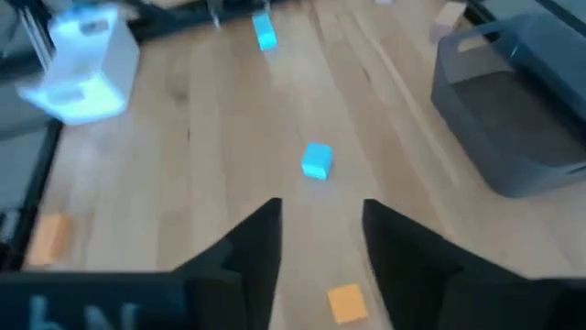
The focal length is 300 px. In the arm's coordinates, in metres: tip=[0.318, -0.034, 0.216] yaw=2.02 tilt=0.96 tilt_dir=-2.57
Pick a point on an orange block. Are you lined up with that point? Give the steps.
Orange block: at (346, 302)
Spot straight below the gripper: (339, 304)
Offset right in the image ≈ 0.008 m
Offset up in the image ≈ 0.002 m
Image right, in the arm's axes = (cos(yaw), sin(yaw)) = (cos(2.02), sin(2.02)) = (-0.434, 0.901)
Image up, in the arm's axes = (-sin(yaw), cos(yaw)) = (-0.901, -0.434)
Move = offset right · image right + offset up · image up = 0.008 · (-0.434, 0.901) + 0.002 · (-0.901, -0.434) = (-0.005, 0.006) m
Goal = tip + move = (0.318, -0.034) + (-0.005, 0.006) = (0.313, -0.028) m
Length of the move = √((-0.005)² + 0.006²) = 0.008 m
Lined up (within 0.02 m)? 0.008 < 0.02, so yes
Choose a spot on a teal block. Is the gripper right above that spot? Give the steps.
Teal block: at (316, 161)
Spot straight below the gripper: (339, 304)
Offset right in the image ≈ -0.013 m
Offset up in the image ≈ 0.159 m
Image right, in the arm's axes = (cos(yaw), sin(yaw)) = (cos(2.02), sin(2.02)) = (-0.434, 0.901)
Image up, in the arm's axes = (-sin(yaw), cos(yaw)) = (-0.901, -0.434)
Move = offset right · image right + offset up · image up = -0.013 · (-0.434, 0.901) + 0.159 · (-0.901, -0.434) = (-0.138, -0.081) m
Goal = tip + move = (0.318, -0.034) + (-0.138, -0.081) = (0.180, -0.115) m
Length of the move = √((-0.138)² + (-0.081)²) = 0.160 m
Lined up (within 0.02 m)? 0.160 ≥ 0.02, so no
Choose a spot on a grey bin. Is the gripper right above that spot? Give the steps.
Grey bin: at (509, 92)
Spot straight below the gripper: (339, 304)
Offset right in the image ≈ 0.253 m
Offset up in the image ≈ 0.260 m
Image right, in the arm's axes = (cos(yaw), sin(yaw)) = (cos(2.02), sin(2.02)) = (-0.434, 0.901)
Image up, in the arm's axes = (-sin(yaw), cos(yaw)) = (-0.901, -0.434)
Move = offset right · image right + offset up · image up = 0.253 · (-0.434, 0.901) + 0.260 · (-0.901, -0.434) = (-0.344, 0.115) m
Goal = tip + move = (0.318, -0.034) + (-0.344, 0.115) = (-0.026, 0.081) m
Length of the move = √((-0.344)² + 0.115²) = 0.363 m
Lined up (within 0.02 m)? 0.363 ≥ 0.02, so no
